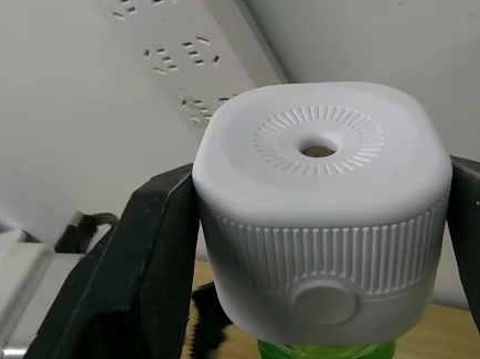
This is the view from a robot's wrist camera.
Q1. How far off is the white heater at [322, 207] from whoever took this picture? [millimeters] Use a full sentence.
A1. From the lens, the white heater at [322, 207] is about 78 mm away.

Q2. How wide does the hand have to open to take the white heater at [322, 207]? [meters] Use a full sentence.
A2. The true width of the white heater at [322, 207] is 0.048 m.

